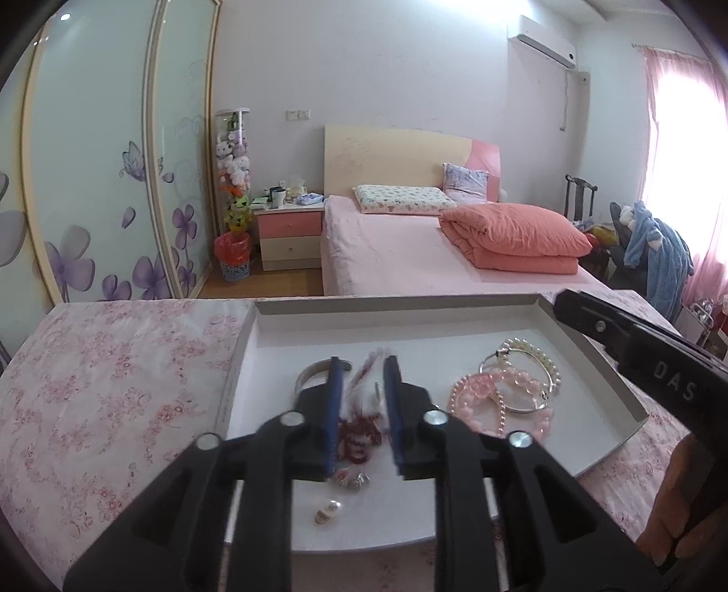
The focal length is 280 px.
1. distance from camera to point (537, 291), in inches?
39.6 inches
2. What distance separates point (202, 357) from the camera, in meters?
0.225 meters
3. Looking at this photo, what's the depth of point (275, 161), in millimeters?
1835 millimeters
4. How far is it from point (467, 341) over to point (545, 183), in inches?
114.6 inches
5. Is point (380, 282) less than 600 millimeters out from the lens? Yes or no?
no
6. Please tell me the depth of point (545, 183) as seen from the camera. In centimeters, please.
223.7 centimeters
